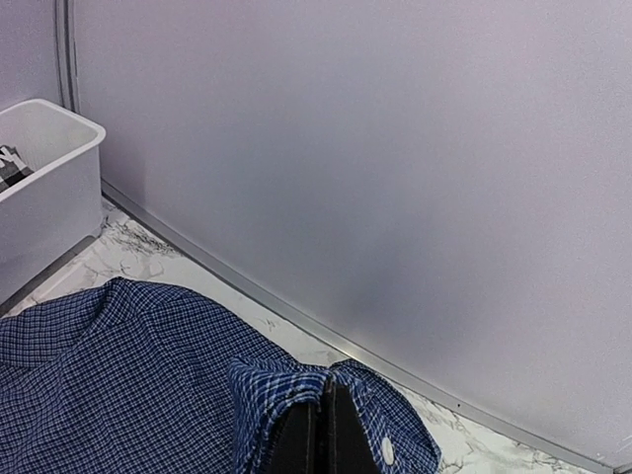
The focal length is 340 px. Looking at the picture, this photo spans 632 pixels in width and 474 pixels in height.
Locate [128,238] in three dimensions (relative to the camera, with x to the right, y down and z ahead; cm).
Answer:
(-27.9, 0.6, 48.2)

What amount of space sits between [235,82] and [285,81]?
0.064 meters

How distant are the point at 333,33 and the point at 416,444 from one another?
1.409 feet

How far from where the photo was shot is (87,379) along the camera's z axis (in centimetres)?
28.8

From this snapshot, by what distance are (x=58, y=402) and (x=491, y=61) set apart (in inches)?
19.94

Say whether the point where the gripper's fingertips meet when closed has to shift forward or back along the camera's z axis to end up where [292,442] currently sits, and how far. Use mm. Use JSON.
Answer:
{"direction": "back", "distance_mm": 29}

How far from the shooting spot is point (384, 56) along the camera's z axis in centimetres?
24.8

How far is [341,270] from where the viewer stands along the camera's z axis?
38.9cm

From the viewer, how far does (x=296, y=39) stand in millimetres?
275

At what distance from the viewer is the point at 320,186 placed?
0.346 meters

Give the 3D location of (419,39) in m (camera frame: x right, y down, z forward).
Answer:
(0.087, -0.152, 0.226)

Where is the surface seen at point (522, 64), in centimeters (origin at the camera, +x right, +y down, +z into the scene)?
(15.9, -12.5, 19.5)

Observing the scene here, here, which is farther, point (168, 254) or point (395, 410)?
point (168, 254)

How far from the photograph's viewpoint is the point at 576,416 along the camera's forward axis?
0.309 meters

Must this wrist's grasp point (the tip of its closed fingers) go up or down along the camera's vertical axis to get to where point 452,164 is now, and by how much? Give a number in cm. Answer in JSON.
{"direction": "up", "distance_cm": 11.1}

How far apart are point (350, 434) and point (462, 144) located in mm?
248

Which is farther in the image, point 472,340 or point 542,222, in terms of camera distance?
point 472,340

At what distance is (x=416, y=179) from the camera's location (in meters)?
0.290

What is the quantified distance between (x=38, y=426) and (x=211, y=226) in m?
0.349

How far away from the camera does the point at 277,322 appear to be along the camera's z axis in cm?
43.2

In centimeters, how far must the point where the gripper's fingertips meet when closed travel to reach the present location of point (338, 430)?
2.4

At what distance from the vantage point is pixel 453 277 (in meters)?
0.319

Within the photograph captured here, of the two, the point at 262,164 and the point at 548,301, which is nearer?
the point at 548,301

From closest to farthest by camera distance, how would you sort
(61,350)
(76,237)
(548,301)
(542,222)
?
1. (542,222)
2. (548,301)
3. (61,350)
4. (76,237)

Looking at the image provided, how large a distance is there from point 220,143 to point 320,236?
0.161m

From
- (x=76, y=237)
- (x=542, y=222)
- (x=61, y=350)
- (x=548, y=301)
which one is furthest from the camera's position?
(x=76, y=237)

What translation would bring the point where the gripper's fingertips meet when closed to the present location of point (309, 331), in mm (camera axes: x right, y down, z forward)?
(1, 77, 346)
